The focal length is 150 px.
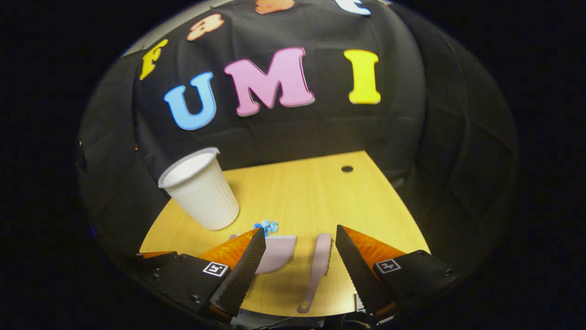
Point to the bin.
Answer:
[200,188]

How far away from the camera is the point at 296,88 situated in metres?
0.54

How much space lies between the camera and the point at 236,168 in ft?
2.53

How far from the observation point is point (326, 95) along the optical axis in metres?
0.56

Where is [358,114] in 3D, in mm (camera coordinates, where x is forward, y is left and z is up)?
(602, -295, 260)

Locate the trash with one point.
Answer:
(267, 226)

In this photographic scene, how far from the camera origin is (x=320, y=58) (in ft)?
1.50

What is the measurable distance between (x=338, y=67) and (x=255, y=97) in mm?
375

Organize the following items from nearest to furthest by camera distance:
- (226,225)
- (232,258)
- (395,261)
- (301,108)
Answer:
1. (395,261)
2. (232,258)
3. (226,225)
4. (301,108)

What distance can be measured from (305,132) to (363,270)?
2.088 ft

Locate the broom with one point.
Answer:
[319,264]

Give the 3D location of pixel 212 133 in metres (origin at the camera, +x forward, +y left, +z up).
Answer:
(0.634, 0.389, 0.174)

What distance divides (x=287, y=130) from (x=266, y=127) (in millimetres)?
95

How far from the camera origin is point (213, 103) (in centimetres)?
54.4

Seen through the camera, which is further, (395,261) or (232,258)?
(232,258)

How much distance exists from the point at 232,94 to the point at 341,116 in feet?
1.57

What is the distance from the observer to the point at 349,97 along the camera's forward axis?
555 millimetres

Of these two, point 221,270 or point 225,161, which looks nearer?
point 221,270

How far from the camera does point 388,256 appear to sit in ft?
0.23

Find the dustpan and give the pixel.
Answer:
[276,253]

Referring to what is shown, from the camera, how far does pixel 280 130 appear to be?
65.0 cm
